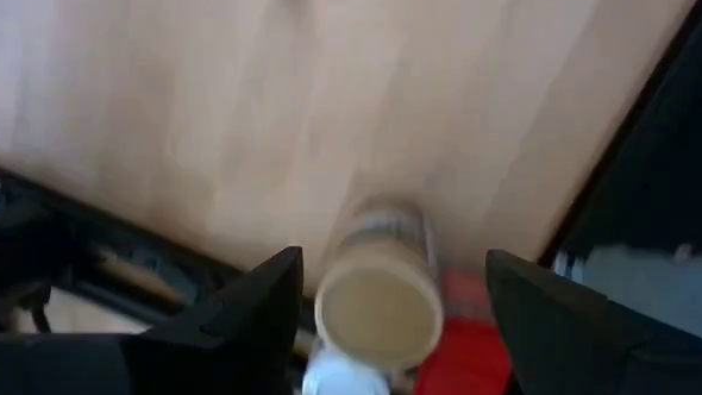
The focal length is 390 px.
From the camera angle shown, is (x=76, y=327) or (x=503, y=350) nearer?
(x=503, y=350)

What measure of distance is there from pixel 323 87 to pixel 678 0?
0.217 metres

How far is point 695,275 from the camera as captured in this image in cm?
25.8

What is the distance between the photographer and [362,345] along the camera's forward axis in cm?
18.6

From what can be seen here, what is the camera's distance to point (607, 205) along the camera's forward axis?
25.5 cm

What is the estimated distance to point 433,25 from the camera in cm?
24.2

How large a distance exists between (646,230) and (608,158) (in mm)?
54

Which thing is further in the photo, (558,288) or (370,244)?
(370,244)

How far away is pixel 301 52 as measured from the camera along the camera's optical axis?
25.5 centimetres

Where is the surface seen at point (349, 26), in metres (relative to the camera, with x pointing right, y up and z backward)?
(-0.001, 0.110, -0.247)

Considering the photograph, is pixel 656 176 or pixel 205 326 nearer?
pixel 205 326

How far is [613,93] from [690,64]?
0.040m

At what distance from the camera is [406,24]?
0.798ft

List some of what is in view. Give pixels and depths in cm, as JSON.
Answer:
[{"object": "white lid", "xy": [345, 383], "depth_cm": 19.6}, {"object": "tan jar", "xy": [375, 293], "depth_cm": 18.2}]

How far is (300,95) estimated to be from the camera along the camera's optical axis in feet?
0.864

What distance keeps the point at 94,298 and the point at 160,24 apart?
0.219 metres

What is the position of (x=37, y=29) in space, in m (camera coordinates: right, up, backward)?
(-0.222, 0.119, -0.270)

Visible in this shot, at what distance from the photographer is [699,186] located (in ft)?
0.794
